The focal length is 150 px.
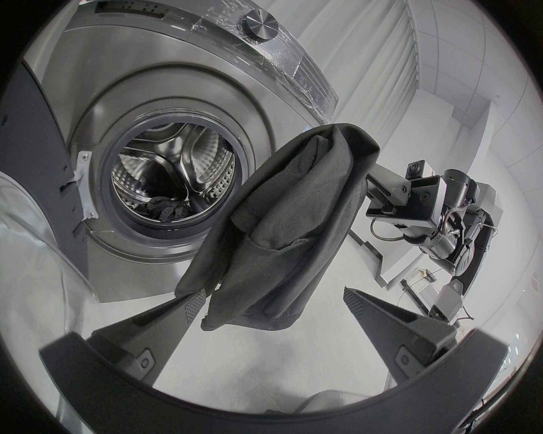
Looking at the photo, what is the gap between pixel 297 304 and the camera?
0.162 m

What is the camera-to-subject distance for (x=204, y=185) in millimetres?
621

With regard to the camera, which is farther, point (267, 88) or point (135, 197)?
point (135, 197)

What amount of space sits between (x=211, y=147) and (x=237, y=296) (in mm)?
573

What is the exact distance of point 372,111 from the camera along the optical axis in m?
1.086

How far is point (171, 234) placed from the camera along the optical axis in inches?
13.97

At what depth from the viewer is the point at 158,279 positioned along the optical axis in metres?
0.387

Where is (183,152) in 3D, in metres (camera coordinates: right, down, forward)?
(-0.309, -0.228, 0.451)

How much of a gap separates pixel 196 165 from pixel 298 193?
0.576m

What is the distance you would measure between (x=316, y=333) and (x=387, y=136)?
264.0 centimetres

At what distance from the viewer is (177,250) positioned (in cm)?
37.5

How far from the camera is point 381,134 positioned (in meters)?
1.532

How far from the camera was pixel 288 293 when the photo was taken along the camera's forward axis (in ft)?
0.445

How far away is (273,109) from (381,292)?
2.008m

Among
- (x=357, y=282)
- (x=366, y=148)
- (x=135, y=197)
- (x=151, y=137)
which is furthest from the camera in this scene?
(x=357, y=282)

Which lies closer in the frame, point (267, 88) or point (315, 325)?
point (267, 88)

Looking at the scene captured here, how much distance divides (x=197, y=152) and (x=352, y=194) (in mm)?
571

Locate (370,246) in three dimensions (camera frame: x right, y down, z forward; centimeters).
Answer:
(181.5, 54.8, 232.9)

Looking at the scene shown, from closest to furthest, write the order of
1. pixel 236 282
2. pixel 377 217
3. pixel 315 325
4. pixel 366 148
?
1. pixel 366 148
2. pixel 236 282
3. pixel 377 217
4. pixel 315 325

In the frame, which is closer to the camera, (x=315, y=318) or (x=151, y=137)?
(x=151, y=137)

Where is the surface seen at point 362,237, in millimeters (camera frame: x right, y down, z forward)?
(1579, 362, 2262)

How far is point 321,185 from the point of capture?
86 mm

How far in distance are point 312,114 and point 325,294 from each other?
104.3cm
